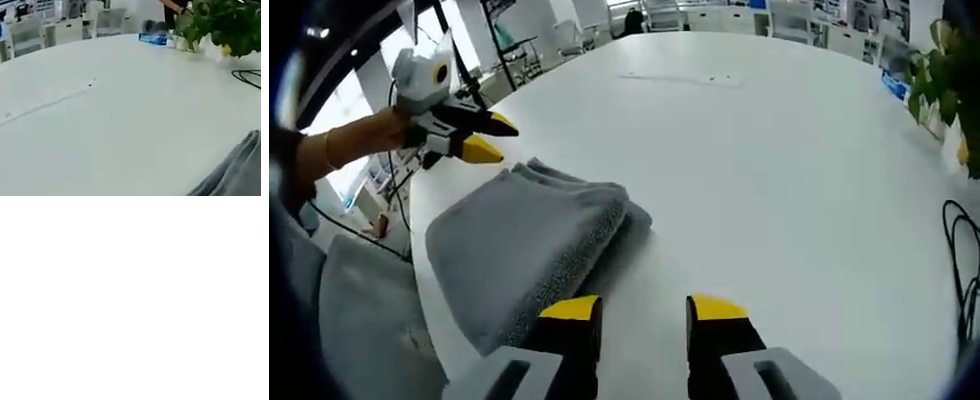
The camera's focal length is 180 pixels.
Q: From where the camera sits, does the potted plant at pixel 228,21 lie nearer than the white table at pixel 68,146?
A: no
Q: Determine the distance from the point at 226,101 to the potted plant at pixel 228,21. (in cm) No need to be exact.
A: 35
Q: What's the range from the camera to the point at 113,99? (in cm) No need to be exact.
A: 37
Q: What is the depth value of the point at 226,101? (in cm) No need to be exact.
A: 39
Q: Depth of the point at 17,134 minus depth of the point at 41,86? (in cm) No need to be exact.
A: -16
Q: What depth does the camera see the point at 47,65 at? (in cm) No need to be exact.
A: 60
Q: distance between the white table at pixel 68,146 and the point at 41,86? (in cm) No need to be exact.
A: 26
